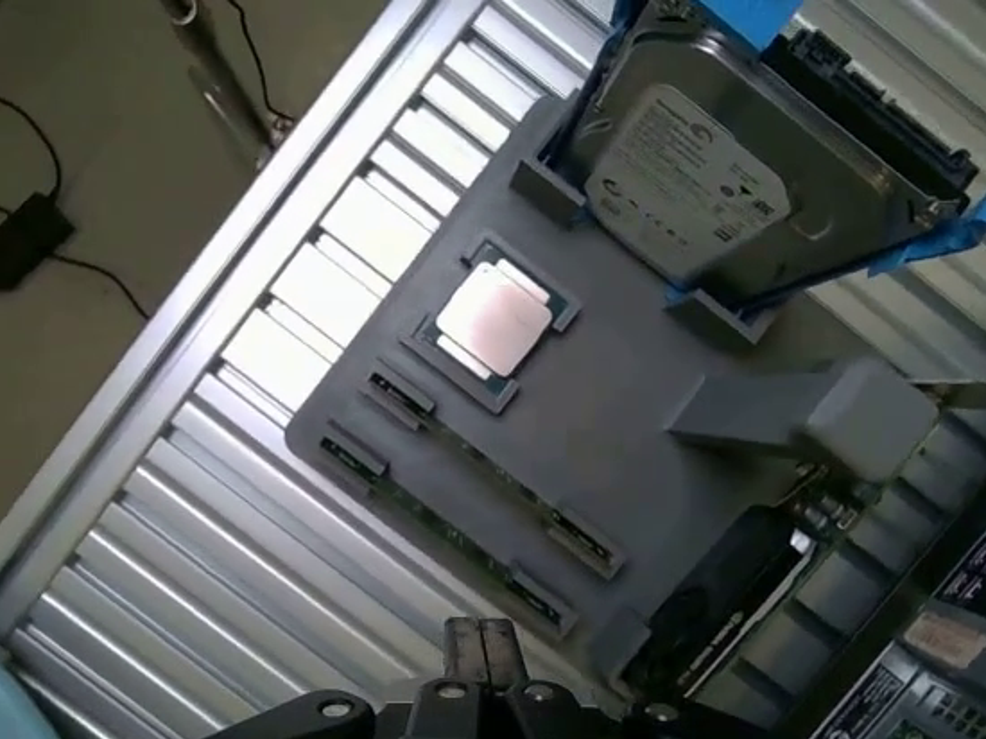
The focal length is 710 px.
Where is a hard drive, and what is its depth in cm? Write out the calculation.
Pixel: (755, 174)
Edges: (615, 50), (868, 258)
Span in the image = √((868 - 615)² + (258 - 50)²) = 328 px
Real span ≈ 10.1 cm
Distance = focal length · real span / span in the image = 710 · 10.1 / 328 = 21.9 cm
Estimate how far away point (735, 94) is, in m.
0.192
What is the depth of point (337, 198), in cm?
33.9
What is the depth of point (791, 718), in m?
0.334
